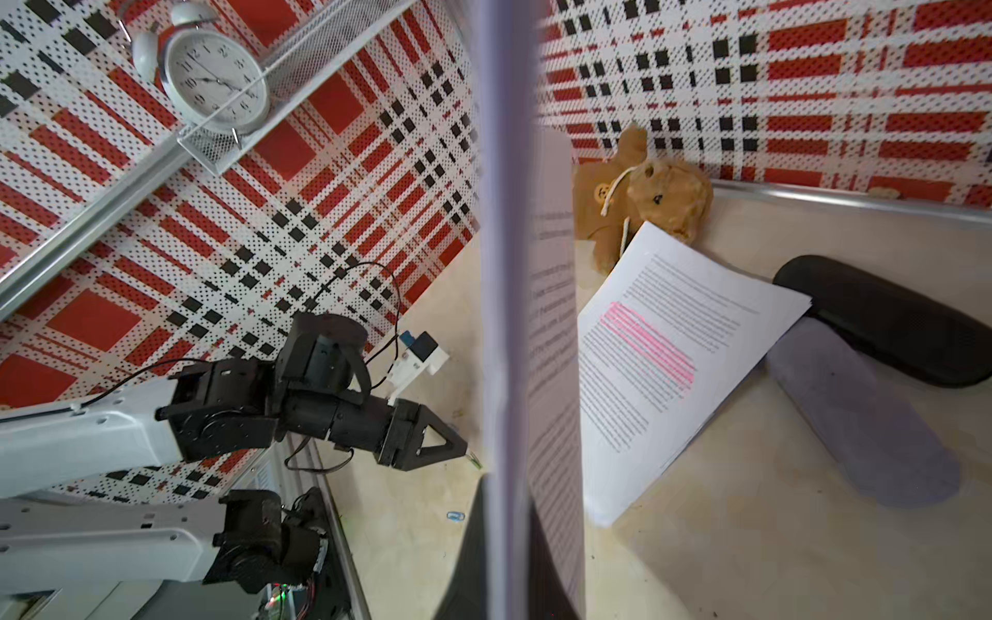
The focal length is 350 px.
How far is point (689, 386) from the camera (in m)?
0.385
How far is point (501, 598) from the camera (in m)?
0.063
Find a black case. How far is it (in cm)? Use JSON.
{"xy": [897, 326], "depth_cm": 30.6}
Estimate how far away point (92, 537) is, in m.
0.324
